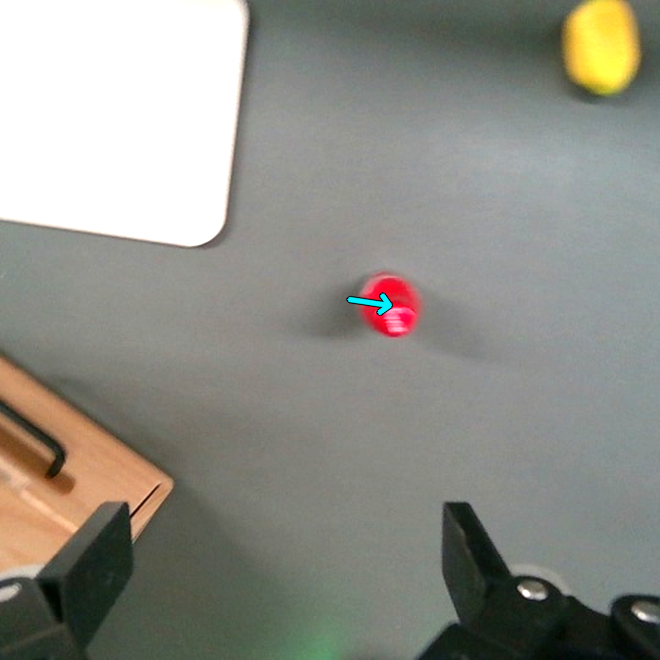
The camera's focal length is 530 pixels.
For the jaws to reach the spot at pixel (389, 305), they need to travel 7 cm right, 4 cm up and 26 cm forward.
